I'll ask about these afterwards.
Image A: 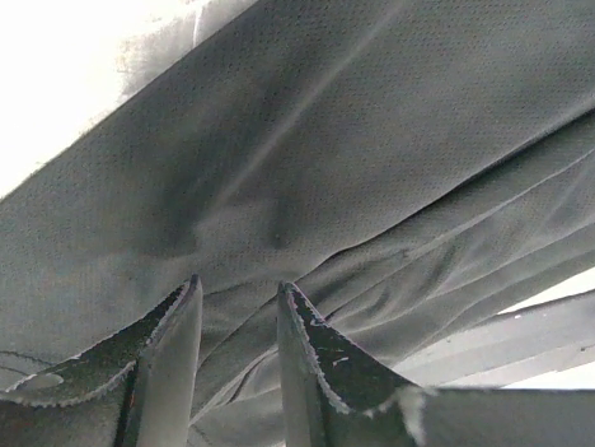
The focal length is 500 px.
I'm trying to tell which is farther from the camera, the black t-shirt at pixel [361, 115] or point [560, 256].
Point [560, 256].
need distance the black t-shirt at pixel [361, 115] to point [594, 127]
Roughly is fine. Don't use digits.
Nine centimetres.
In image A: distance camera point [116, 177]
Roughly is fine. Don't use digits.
Thirteen centimetres.
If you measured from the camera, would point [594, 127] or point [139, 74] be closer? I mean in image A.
Point [139, 74].
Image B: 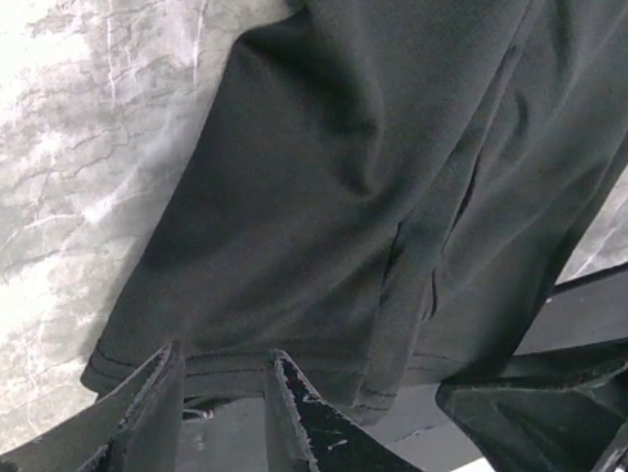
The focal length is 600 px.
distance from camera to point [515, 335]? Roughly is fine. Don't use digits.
Twenty-nine centimetres.
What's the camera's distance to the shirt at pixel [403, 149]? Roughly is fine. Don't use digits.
Twenty centimetres.
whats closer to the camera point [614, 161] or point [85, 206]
Point [85, 206].
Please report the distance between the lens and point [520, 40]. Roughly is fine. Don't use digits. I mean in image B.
Twenty centimetres.
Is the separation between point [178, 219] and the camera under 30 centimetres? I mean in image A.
Yes.
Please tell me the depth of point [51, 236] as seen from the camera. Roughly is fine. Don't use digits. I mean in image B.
Seventeen centimetres.
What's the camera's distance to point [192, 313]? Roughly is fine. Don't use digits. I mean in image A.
Twelve centimetres.
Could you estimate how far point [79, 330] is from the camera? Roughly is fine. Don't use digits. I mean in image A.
Seventeen centimetres.
